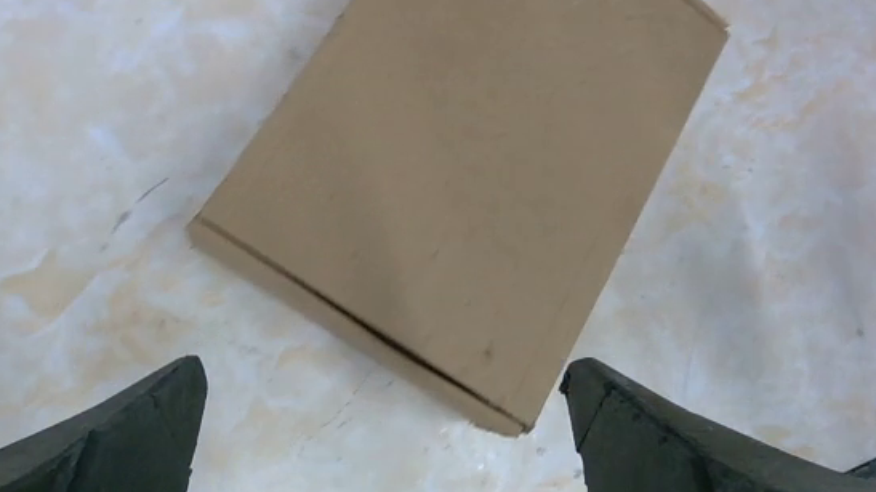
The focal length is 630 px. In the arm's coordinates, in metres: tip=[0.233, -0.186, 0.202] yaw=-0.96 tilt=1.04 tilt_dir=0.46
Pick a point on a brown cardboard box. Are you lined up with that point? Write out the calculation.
Brown cardboard box: pixel (439, 193)
Going straight down, the gripper lands at: (310, 383)
Gap right in the image ≈ 0.052 m
Gap up in the image ≈ 0.086 m
Image right, in the arm's axes = (cos(yaw), sin(yaw)) = (cos(-0.96), sin(-0.96)) = (0.574, -0.819)
Image up, in the arm's axes = (-sin(yaw), cos(yaw)) = (0.819, 0.574)
Move = gap right × image right + gap up × image up = 0.052 × (0.574, -0.819) + 0.086 × (0.819, 0.574) = (0.100, 0.007) m
Goal = tip + move = (0.233, -0.186) + (0.100, 0.007) = (0.333, -0.179) m
Distance to move = √(0.100² + 0.007²) = 0.100 m
Lined up (within 0.02 m)? 0.100 ≥ 0.02, so no
